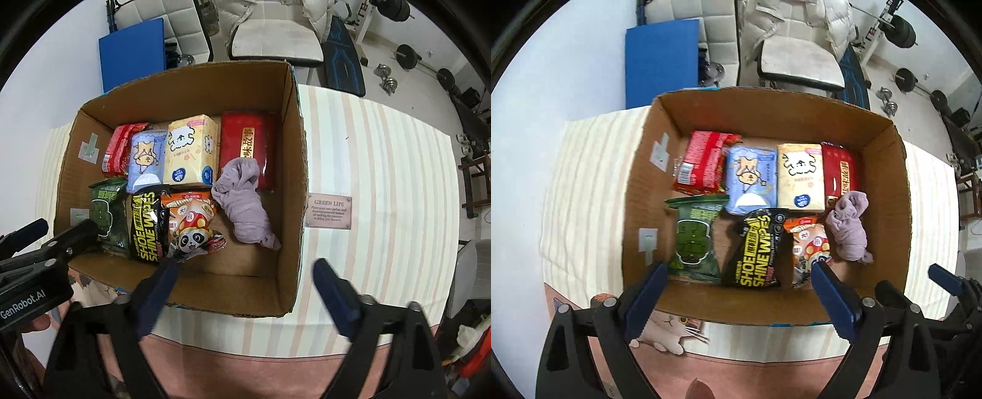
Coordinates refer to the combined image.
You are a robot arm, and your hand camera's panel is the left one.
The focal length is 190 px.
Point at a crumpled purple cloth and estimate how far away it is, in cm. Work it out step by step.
Position in the image: (243, 206)
Edges: (229, 161), (252, 243)
Apparent span = √((252 - 229)² + (243 - 161)²) = 85 px
Real span ≈ 9.7 cm
Distance = focal length × real span / apparent span = 190 × 9.7 / 85 = 21.7 cm
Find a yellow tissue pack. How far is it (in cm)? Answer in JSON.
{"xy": [191, 150], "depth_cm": 21.5}
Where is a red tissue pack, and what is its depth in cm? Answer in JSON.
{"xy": [250, 148], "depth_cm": 23.9}
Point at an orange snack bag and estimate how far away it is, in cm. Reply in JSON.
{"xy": [191, 227], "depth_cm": 20.8}
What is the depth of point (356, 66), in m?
0.83
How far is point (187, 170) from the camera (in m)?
0.22
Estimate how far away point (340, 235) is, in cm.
24.4
